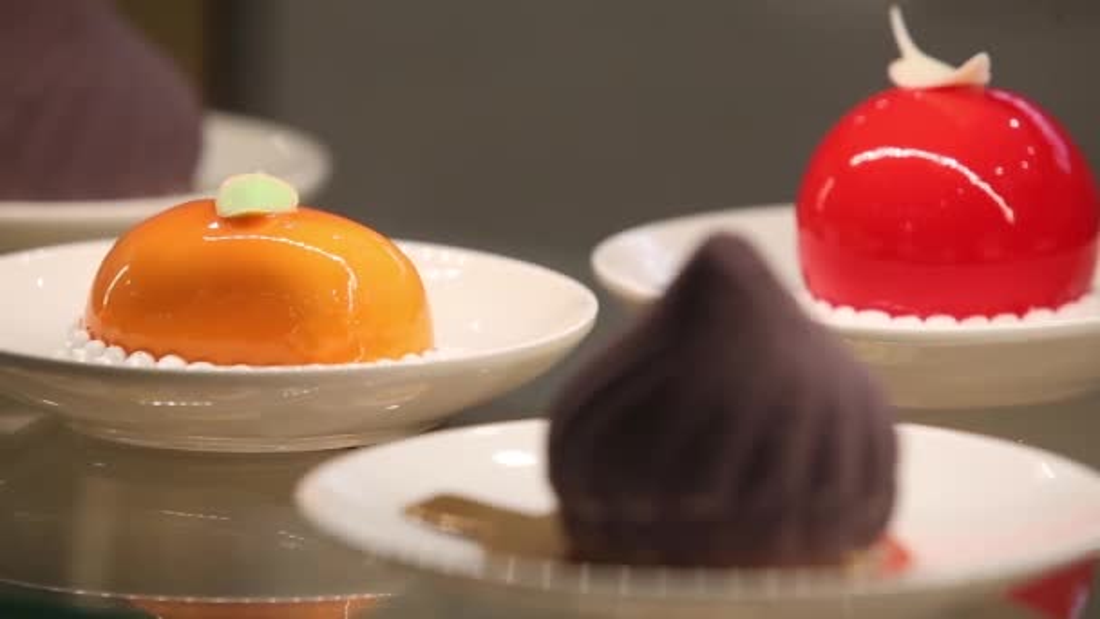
* **the chocolate cone cake at (722, 431) distance from lens:** 0.563 m
* **camera depth of the orange glazed dome cake at (254, 286):** 0.702 m
* **measured distance pixel (149, 114) to the white pearl sprinkle border at (145, 359):** 0.211 m
* **the white pearl sprinkle border at (145, 359) depth from viewpoint:** 0.706 m
* **point-to-point distance the orange glazed dome cake at (254, 286)–the chocolate cone cake at (722, 431):** 0.172 m
* **viewer distance to pixel (605, 380):** 0.571 m
* **camera-to-pixel (303, 429) distance:** 0.681 m
* **pixel (303, 429) / pixel (605, 380) distance:** 0.127 m
